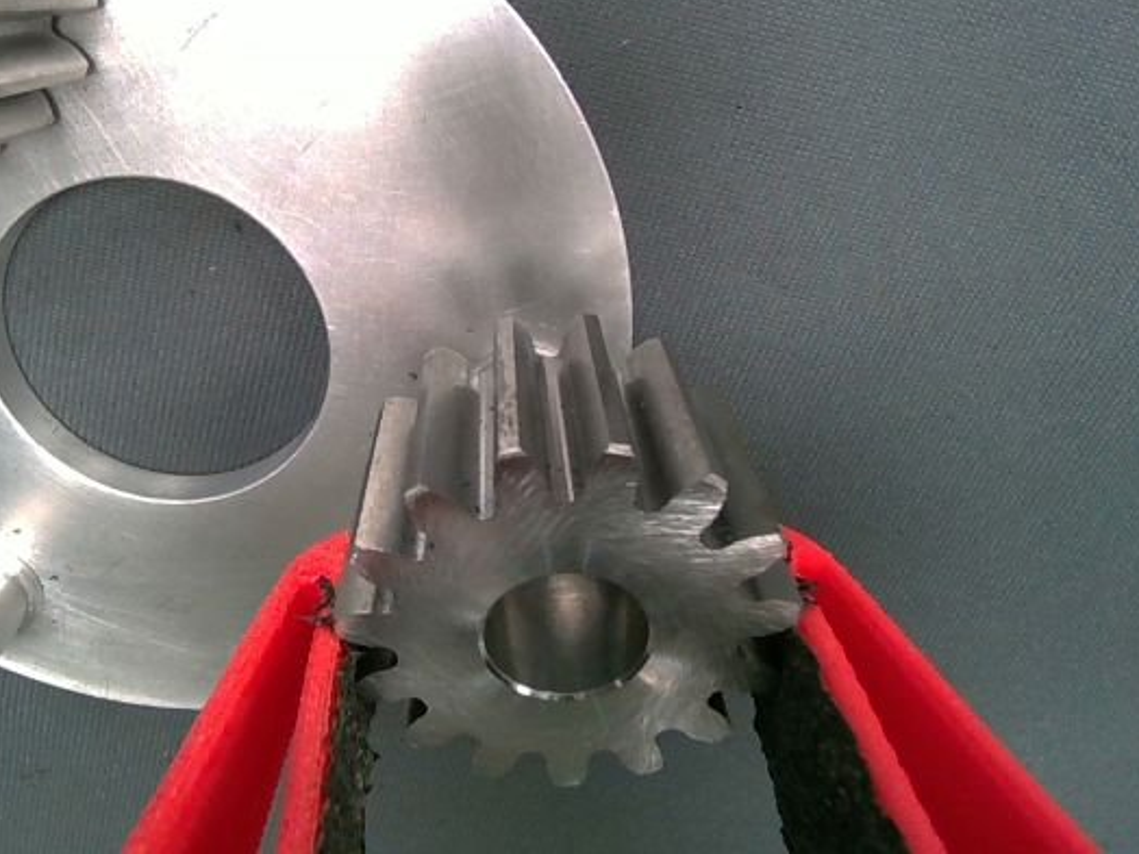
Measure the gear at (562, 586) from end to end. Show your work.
Physical size ≈ 4.7 cm
Opposite edges: (463, 357), (644, 773)
Apparent size = √((644 − 463)² + (773 − 357)²) = 454 px
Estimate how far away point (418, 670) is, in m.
0.077
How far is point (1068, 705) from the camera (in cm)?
15.6
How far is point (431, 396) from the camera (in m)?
0.083
